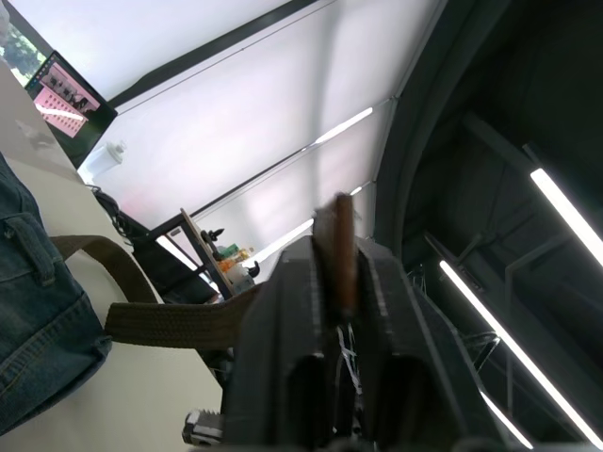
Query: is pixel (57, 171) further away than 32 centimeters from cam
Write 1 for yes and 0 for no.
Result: 1
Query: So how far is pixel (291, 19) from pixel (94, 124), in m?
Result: about 0.999 meters
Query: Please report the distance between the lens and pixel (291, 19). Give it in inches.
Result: about 64.5 inches
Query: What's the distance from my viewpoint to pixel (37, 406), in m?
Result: about 0.195 meters
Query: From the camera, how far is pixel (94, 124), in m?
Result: about 1.080 meters
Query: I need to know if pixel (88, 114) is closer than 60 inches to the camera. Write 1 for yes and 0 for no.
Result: 1
